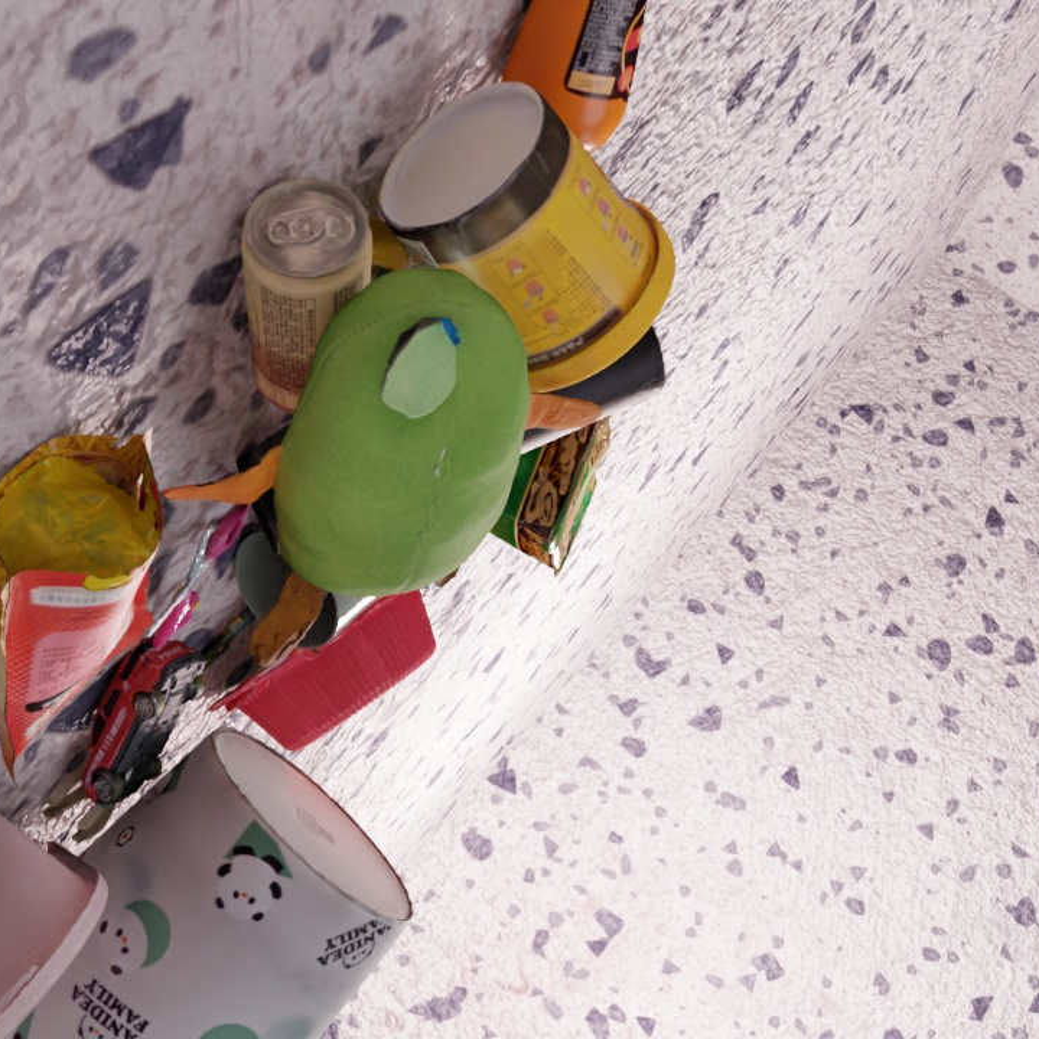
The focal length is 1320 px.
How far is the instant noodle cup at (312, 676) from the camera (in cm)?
96.4
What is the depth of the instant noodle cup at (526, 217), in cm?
65.9
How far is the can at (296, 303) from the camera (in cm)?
62.4
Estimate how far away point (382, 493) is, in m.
0.593
